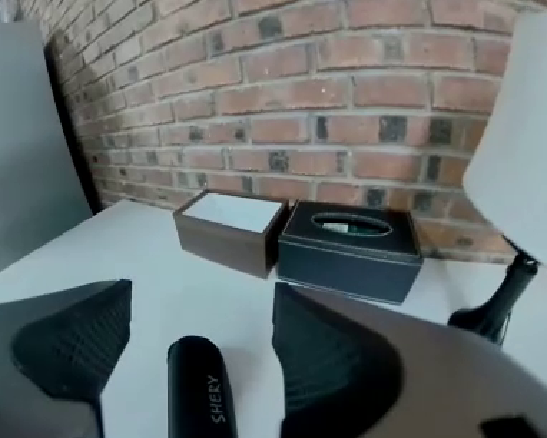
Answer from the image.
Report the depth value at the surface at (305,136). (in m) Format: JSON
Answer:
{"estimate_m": 0.374}
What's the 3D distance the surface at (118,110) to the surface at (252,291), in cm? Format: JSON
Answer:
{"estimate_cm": 60.9}
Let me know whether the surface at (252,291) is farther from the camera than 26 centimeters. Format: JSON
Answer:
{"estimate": true}
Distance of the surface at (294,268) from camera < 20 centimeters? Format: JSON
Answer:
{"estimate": false}
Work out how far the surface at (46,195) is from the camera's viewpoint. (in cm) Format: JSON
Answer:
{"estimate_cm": 51.7}
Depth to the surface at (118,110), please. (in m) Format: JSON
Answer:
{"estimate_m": 0.467}
